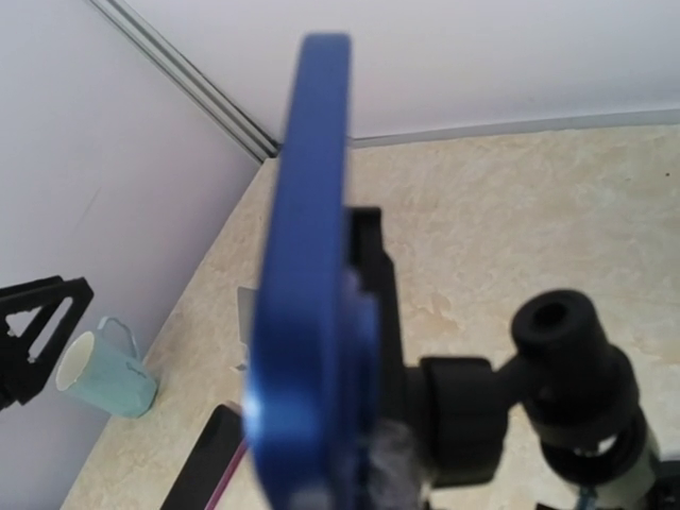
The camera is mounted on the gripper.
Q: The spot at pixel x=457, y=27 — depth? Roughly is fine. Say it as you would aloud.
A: Four hundred ninety-nine millimetres.
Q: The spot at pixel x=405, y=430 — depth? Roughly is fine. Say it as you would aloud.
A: Eighty-seven millimetres.
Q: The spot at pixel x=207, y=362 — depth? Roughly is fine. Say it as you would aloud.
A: Six hundred forty-four millimetres.
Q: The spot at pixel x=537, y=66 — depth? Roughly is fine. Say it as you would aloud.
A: Four hundred ninety-one millimetres.
